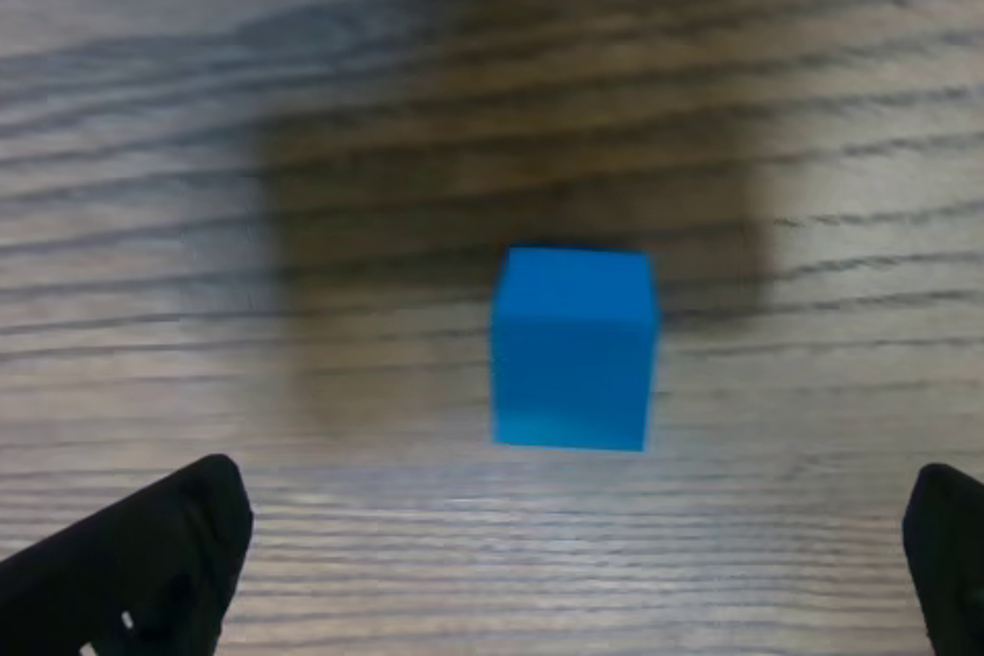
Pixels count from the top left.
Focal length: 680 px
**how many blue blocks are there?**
one

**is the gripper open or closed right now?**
open

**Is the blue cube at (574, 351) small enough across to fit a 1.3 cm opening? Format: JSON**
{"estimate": false}

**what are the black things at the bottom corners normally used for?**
gripping objects

